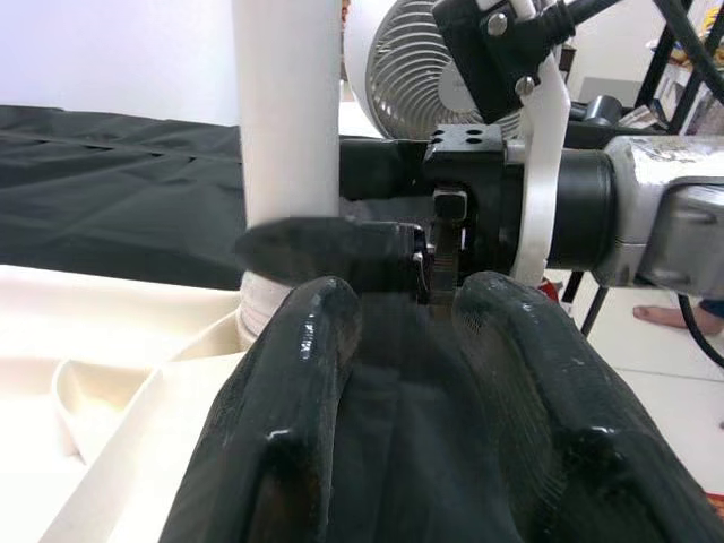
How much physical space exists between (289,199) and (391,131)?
47.7 cm

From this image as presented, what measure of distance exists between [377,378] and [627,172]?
0.463 feet

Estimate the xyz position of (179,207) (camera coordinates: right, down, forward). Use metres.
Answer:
(-0.155, -0.056, 0.379)

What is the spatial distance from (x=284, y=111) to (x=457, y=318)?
0.101 meters

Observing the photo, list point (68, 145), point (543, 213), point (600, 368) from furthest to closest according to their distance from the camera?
point (68, 145)
point (543, 213)
point (600, 368)

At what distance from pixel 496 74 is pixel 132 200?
34.7 cm

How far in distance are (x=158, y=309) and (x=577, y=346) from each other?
0.189 meters

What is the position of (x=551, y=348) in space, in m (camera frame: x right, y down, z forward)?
(0.026, 0.011, 0.064)

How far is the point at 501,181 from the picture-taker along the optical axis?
0.152m

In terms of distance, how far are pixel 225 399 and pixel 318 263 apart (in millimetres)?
99

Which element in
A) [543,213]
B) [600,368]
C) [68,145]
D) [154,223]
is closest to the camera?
[600,368]

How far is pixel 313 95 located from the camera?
15.9cm

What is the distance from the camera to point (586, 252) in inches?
6.41

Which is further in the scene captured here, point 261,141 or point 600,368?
point 261,141

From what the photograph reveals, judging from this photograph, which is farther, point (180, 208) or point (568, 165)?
point (180, 208)

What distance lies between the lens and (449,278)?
157 mm

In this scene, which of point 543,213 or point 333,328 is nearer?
point 333,328

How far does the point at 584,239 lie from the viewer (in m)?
0.160

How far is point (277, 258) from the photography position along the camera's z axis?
167 mm

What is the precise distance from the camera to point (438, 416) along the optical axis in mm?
209

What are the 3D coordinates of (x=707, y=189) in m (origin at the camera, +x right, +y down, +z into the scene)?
(0.109, -0.027, 0.143)

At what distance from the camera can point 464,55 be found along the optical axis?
13.6 cm

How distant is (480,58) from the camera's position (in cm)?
13.6
